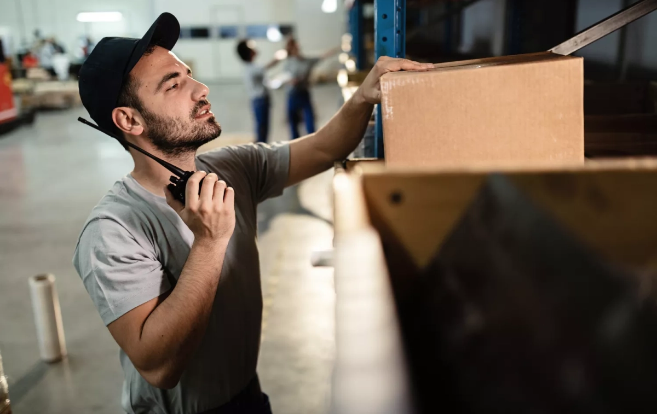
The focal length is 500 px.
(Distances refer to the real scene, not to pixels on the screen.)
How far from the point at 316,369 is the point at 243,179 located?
77.0 inches

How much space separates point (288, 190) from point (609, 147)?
585cm

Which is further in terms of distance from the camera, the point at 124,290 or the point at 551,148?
the point at 124,290

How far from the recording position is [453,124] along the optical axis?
114cm

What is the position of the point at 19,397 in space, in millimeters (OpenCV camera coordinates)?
(-1971, 1215, 3176)

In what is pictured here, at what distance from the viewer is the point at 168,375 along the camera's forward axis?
1428 mm

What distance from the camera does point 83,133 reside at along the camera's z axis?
12172mm

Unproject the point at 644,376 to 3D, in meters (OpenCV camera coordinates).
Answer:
(0.35, 0.19, 0.55)

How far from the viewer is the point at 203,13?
20266 millimetres

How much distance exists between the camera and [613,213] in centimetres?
65

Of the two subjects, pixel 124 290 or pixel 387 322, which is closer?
pixel 387 322

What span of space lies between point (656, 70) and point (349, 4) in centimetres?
449

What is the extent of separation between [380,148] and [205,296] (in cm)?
78

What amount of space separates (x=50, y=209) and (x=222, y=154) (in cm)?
573

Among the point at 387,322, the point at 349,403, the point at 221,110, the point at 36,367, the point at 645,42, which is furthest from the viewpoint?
the point at 221,110

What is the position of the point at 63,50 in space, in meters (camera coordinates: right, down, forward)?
(-10.14, -6.00, 19.08)

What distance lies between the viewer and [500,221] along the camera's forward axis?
0.65 metres

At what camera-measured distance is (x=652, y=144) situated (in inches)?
62.8

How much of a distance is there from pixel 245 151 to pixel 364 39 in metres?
3.71

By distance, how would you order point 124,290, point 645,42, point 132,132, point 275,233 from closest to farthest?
point 124,290
point 132,132
point 645,42
point 275,233

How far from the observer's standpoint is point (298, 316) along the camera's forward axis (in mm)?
4051

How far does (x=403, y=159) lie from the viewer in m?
1.18

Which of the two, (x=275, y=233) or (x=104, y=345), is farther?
(x=275, y=233)
